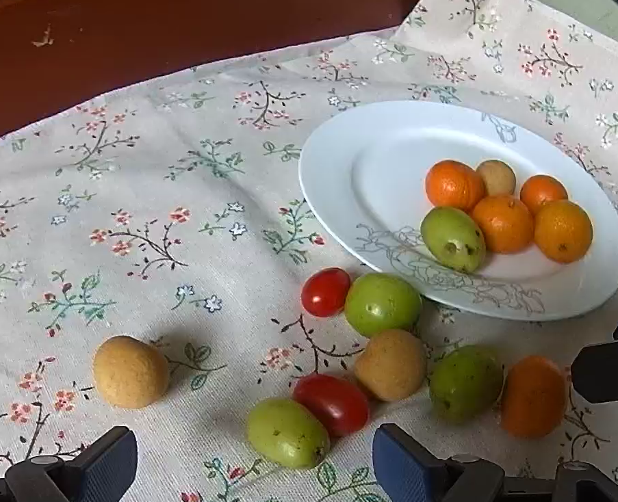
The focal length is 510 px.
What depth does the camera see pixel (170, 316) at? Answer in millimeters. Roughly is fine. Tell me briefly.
The depth is 224 mm.
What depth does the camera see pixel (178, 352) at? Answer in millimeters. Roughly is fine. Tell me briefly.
The depth is 211 mm.
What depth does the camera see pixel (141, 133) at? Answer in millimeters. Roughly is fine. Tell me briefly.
The depth is 332 mm.
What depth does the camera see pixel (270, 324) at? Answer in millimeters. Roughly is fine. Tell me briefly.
The depth is 223 mm.
